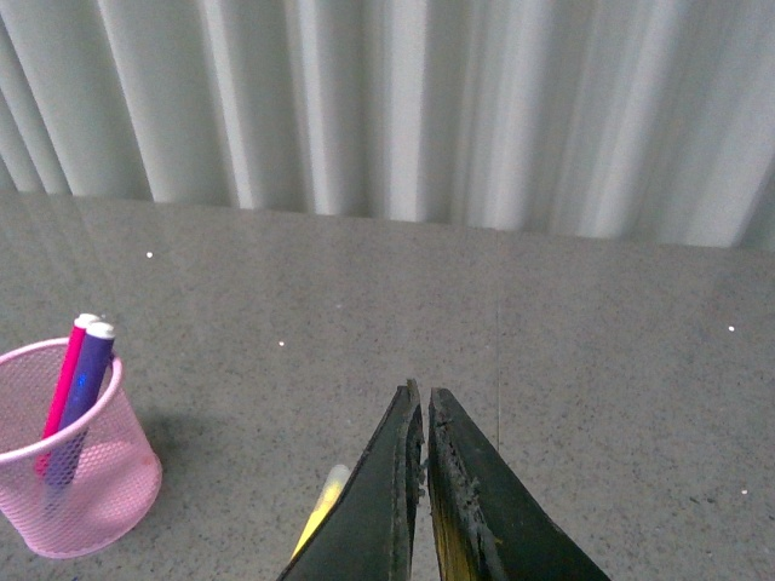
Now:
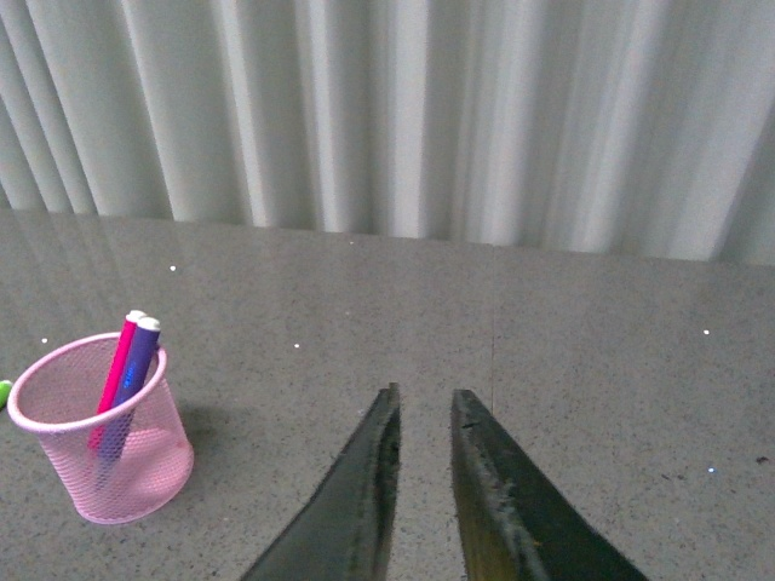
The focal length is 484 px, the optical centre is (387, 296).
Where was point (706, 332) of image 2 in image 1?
[731, 328]
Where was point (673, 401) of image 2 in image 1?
[698, 408]
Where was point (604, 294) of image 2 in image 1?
[618, 285]
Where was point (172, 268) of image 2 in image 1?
[149, 254]
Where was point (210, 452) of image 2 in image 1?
[180, 469]
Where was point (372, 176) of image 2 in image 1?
[366, 154]
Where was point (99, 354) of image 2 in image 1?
[47, 363]
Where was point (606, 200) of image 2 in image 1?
[620, 181]
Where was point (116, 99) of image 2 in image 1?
[86, 68]
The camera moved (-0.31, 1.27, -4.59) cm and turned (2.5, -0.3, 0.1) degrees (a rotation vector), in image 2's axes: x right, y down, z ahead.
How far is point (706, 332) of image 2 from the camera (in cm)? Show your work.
Same point in image 1: (731, 328)
Lens distortion: small
Without the rotation = (731, 328) rotated by (-2.5, 0.3, -0.1) degrees = (736, 349)
Shift in x = 736 - 706 = 30 px
Pixels from centre = 736 - 387 = 349 px
Depth = (focal length * move right - pixels from centre * move ahead) / shift = (484 * (-0.31) - 349 * (-4.59)) / 30 = (-150.04 - (-1601.91)) / 30 = 1451.87 / 30 = 48.4 cm
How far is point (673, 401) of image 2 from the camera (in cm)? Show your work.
Same point in image 1: (698, 408)
Lens distortion: small
Without the rotation = (698, 408) rotated by (-2.5, 0.3, -0.1) degrees = (705, 430)
Shift in x = 705 - 673 = 32 px
Pixels from centre = 705 - 387 = 318 px
Depth = (focal length * move right - pixels from centre * move ahead) / shift = (484 * (-0.31) - 318 * (-4.59)) / 32 = (-150.04 - (-1459.62)) / 32 = 1309.58 / 32 = 40.9 cm
